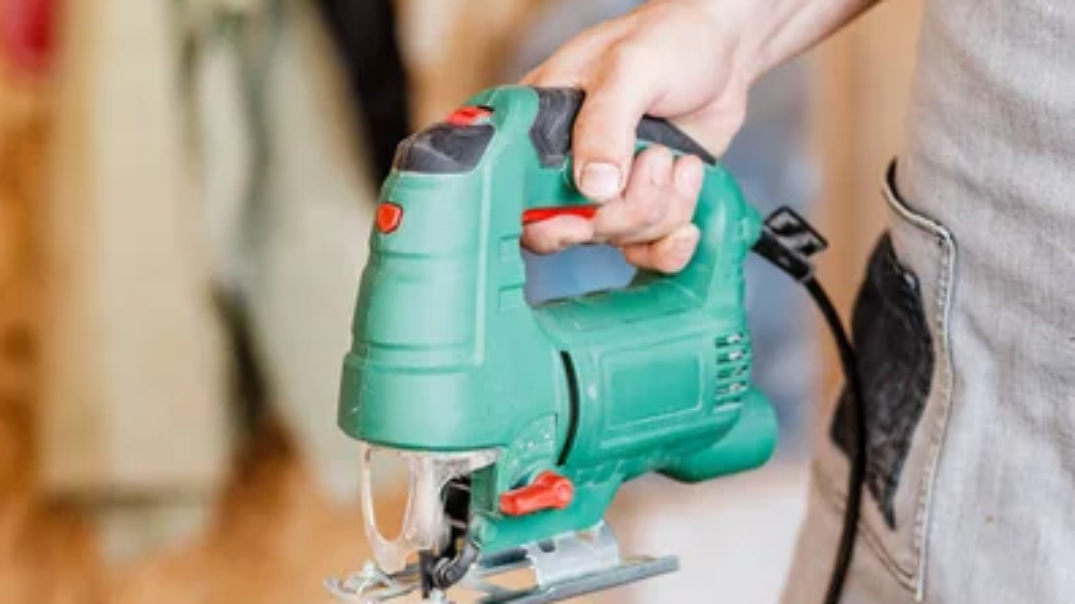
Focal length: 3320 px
Q1. Report the depth value at the power tool near [534, 371].
[A] 1.3 m
[B] 5.3 m
[C] 2.1 m
[D] 3.3 m
A1. A

